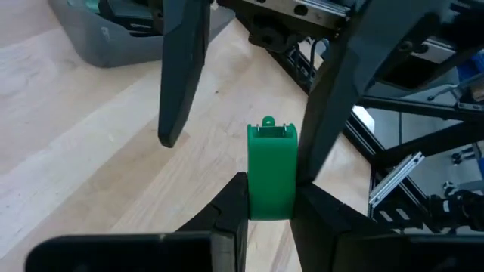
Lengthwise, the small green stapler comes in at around 3.9cm.
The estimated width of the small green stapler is 1.7cm.
